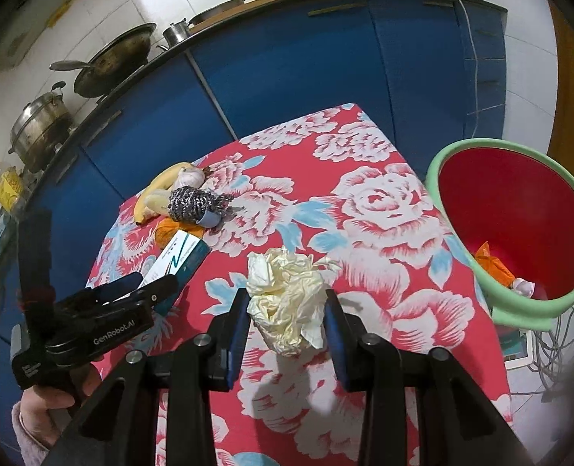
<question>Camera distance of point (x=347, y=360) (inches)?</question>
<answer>2.7</answer>
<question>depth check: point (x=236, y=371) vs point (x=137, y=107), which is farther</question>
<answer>point (x=137, y=107)</answer>
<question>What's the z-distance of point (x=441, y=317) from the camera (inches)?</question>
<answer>4.7</answer>
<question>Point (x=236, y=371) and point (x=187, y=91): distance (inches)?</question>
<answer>22.5</answer>
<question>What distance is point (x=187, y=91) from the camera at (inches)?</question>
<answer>17.4</answer>
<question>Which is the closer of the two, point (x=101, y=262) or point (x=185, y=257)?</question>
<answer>point (x=185, y=257)</answer>
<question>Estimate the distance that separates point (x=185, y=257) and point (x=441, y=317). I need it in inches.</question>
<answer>8.8</answer>
